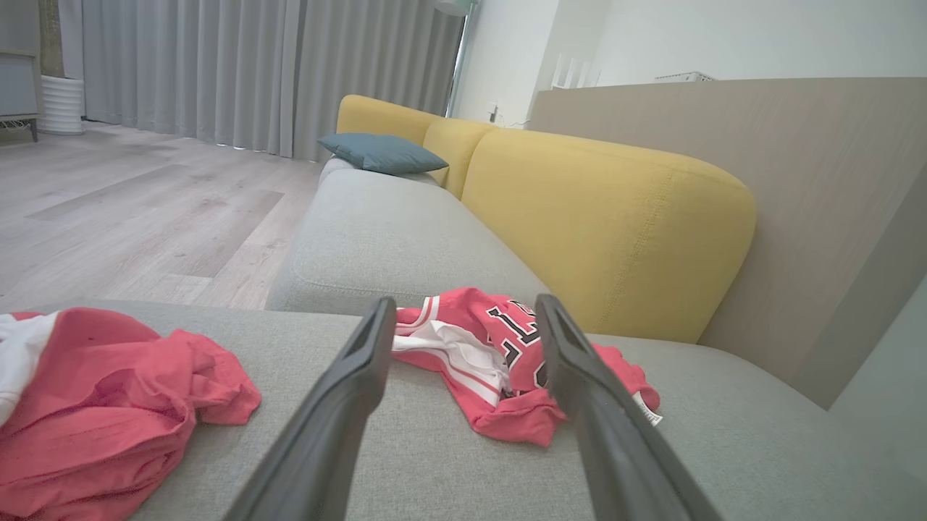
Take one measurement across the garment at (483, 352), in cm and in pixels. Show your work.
Physical span ≈ 16.2 cm
Opposite edges: (425, 299), (560, 422)
Span in the image = √((560 - 425)² + (422 - 299)²) = 183 px
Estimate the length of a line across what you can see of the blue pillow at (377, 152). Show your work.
Physical span ≈ 63.5 cm
Opposite edges: (319, 143), (447, 164)
Span in the image = √((447 - 319)² + (164 - 143)²) = 130 px
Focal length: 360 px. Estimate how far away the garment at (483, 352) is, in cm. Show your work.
Depth = focal length × physical span / span in the image = 360 × 16.2 / 183 = 31.9 cm
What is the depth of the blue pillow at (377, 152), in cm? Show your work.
Depth = focal length × physical span / span in the image = 360 × 63.5 / 130 = 175.8 cm
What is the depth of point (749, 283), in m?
0.738
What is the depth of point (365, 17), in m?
3.028
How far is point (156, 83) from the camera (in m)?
2.804
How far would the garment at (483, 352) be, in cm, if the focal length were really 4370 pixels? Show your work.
Depth = focal length × physical span / span in the image = 4370 × 16.2 / 183 = 386.9 cm
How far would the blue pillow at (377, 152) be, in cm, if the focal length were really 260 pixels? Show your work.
Depth = focal length × physical span / span in the image = 260 × 63.5 / 130 = 127.0 cm
